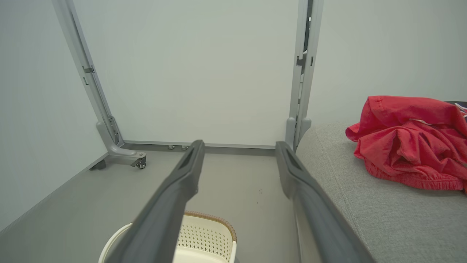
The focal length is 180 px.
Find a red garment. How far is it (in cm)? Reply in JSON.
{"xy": [412, 152], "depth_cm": 24.6}
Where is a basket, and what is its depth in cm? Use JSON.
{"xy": [206, 242], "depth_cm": 51.1}
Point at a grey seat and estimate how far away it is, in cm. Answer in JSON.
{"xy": [407, 220], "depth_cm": 22.9}
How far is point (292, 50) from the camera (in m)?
0.703
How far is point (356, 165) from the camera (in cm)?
34.1
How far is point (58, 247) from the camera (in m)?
0.575
